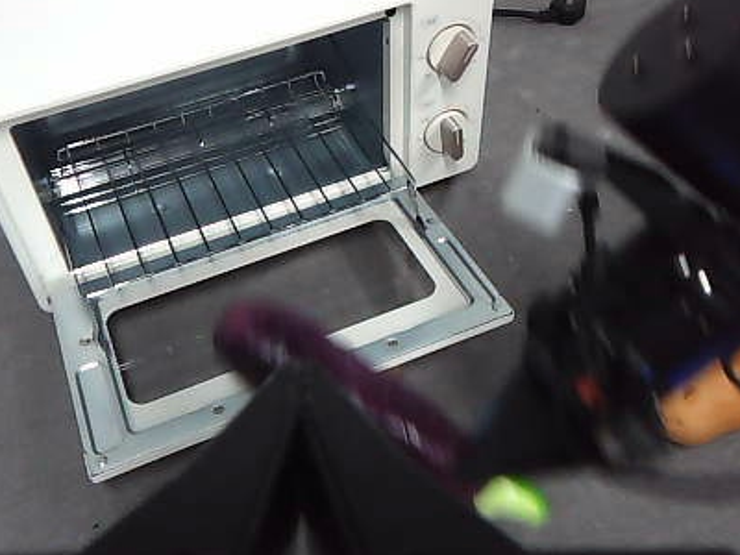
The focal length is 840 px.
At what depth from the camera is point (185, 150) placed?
696mm

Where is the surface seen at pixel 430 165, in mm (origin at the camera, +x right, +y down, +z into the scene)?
(48, -89, 667)

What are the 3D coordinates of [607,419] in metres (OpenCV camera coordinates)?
(0.103, 0.062, 0.385)

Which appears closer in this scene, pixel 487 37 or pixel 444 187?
pixel 487 37

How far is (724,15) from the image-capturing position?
0.983ft

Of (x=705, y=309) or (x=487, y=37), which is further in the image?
(x=487, y=37)

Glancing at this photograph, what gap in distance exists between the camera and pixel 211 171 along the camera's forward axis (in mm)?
688

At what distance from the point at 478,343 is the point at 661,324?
0.257 meters

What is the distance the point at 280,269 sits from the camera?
2.172ft

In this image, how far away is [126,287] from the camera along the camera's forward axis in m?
0.609

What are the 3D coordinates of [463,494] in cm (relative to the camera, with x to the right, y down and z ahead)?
(4.0, 9.5, 38.1)

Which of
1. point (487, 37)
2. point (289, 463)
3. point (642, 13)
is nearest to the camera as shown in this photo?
point (289, 463)

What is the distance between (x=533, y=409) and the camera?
400mm

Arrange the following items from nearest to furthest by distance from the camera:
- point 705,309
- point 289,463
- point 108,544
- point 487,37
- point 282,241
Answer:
point 108,544
point 289,463
point 705,309
point 487,37
point 282,241

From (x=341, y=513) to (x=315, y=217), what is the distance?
566mm

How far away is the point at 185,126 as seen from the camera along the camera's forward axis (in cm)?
71.4

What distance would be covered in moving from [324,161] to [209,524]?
2.008 feet

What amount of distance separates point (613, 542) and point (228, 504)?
47.7 centimetres

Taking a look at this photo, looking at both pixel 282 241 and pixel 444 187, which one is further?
pixel 444 187

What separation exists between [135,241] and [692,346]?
416 millimetres

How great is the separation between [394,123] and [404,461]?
21.31 inches

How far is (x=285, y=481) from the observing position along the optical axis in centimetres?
10.5

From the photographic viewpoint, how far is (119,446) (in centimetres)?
51.0
